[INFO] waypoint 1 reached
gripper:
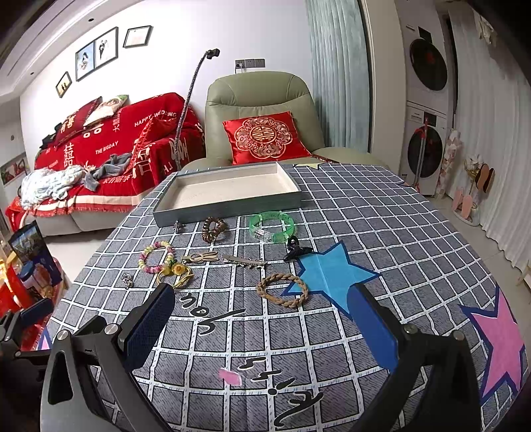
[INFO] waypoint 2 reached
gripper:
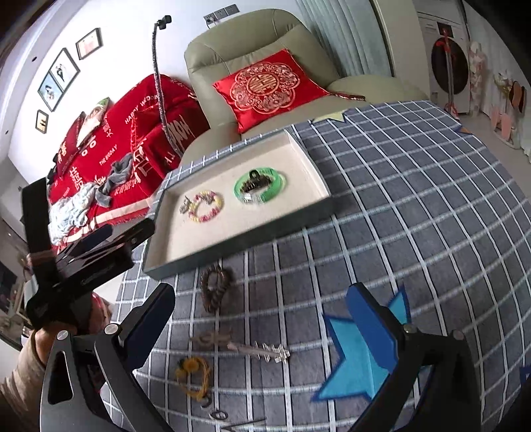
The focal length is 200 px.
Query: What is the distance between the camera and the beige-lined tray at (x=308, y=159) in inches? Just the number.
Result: 11.1
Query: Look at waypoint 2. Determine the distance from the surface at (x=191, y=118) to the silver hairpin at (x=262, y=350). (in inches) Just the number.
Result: 54.1
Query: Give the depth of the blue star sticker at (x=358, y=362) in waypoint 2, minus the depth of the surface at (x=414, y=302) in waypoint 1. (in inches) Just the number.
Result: -2.2
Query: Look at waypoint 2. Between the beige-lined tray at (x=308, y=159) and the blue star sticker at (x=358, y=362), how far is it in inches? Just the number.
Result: 10.3
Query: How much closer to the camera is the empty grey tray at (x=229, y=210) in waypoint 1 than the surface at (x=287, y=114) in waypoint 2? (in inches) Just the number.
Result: 12.7
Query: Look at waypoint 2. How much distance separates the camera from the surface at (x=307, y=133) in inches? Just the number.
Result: 15.1
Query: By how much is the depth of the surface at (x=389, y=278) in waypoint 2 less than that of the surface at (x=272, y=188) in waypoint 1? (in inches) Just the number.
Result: 12.0
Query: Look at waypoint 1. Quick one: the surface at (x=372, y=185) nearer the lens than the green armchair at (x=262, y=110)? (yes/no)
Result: yes
